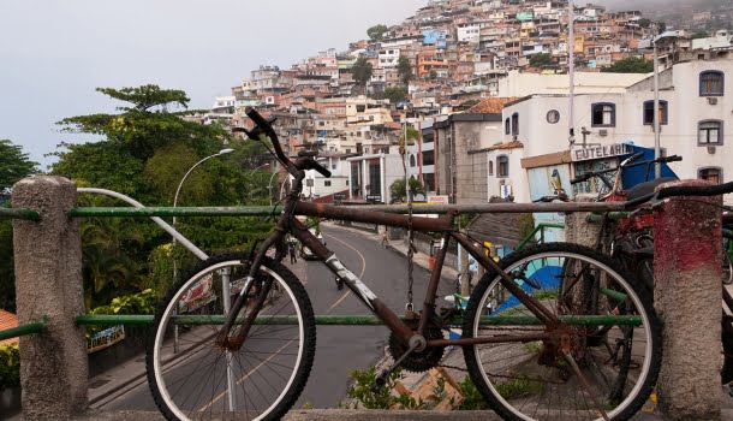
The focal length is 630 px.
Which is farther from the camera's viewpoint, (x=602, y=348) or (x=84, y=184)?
(x=84, y=184)

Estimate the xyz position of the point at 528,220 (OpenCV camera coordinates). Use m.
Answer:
(5.61, 0.35, 21.92)

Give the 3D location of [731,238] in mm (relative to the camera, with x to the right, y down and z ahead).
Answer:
(2240, 173, 3877)

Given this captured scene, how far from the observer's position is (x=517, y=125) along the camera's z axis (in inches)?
1578

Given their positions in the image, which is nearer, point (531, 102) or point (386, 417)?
point (386, 417)

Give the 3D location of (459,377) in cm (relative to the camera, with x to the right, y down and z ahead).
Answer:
(103, 184, 698)

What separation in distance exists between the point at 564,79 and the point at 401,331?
53.3 meters

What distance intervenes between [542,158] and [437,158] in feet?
112

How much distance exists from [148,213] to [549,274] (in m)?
2.45

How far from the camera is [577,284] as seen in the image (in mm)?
3863

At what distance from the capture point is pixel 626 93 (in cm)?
3775

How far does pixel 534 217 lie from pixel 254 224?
16.2 metres

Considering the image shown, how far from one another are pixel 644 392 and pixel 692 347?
1.25 feet

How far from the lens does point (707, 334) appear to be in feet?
10.6

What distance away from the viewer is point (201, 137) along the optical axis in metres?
38.8

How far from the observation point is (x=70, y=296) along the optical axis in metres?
3.58

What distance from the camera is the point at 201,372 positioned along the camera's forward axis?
3768 millimetres

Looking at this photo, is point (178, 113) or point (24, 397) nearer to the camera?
point (24, 397)

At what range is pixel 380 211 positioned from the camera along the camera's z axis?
3449 millimetres

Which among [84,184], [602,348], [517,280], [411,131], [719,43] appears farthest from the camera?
[411,131]

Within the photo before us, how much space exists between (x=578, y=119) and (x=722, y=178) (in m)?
8.91

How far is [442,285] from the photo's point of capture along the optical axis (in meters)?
3.56

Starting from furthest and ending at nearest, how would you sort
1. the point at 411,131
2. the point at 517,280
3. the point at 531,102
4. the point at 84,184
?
the point at 411,131, the point at 531,102, the point at 84,184, the point at 517,280
